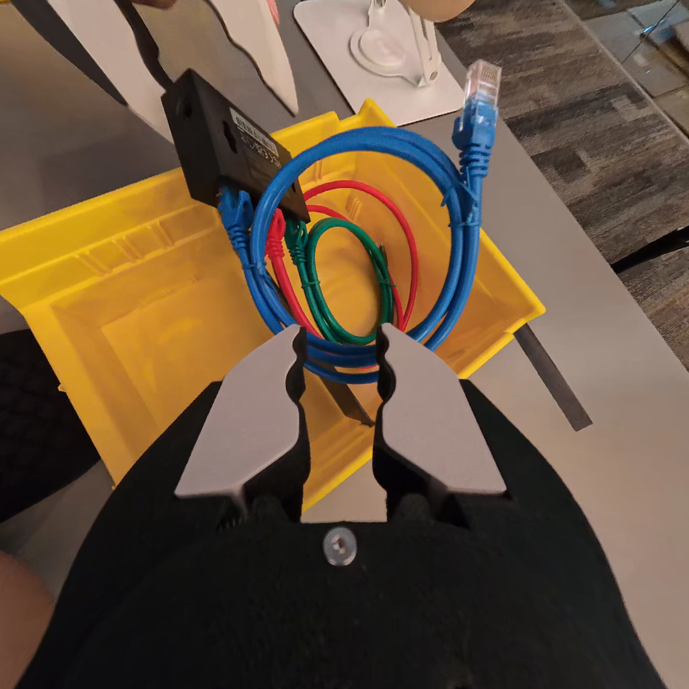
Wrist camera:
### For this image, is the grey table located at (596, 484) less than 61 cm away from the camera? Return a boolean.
True

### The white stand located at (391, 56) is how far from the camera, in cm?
Looks like 38.0 cm.

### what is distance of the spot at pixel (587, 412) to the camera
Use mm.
304 mm or so.

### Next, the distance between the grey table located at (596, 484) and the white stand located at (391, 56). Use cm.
~55.7 cm

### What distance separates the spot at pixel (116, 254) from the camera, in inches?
8.0 in or so.

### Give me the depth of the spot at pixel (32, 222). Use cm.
About 16.2 cm from the camera.

